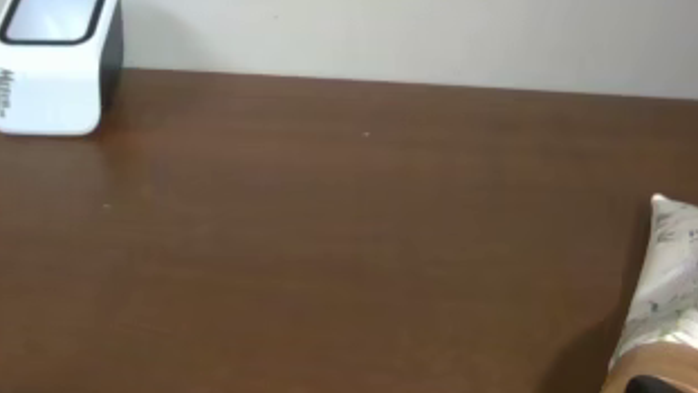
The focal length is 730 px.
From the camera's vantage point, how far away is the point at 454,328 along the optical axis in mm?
373

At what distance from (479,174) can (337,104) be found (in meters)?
0.14

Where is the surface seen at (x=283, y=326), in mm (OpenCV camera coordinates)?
(-33, 64, 364)

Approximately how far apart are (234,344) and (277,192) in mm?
141

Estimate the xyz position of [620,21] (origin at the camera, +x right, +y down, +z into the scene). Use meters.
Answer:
(0.211, -0.139, 0.604)

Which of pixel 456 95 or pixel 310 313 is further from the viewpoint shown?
pixel 456 95

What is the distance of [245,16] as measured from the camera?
0.61 meters

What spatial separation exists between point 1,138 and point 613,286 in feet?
1.36

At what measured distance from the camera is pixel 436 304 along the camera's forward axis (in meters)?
0.39

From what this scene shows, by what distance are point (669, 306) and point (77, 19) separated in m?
0.42

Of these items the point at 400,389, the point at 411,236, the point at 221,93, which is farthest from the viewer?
the point at 221,93

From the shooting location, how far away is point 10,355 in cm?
33.0

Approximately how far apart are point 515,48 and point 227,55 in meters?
0.24

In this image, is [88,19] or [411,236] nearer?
[411,236]

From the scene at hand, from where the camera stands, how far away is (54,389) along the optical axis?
31.7cm

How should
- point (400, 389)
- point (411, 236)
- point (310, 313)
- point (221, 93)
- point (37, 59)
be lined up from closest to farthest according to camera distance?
point (400, 389) → point (310, 313) → point (411, 236) → point (37, 59) → point (221, 93)

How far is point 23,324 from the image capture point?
349 millimetres

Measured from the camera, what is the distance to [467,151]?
531mm

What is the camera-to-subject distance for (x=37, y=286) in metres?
0.37

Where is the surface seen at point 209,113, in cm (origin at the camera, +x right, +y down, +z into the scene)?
(-11.0, -6.5, 56.2)

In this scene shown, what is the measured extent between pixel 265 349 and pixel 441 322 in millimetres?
89

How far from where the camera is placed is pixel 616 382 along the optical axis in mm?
306

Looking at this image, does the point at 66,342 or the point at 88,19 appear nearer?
the point at 66,342
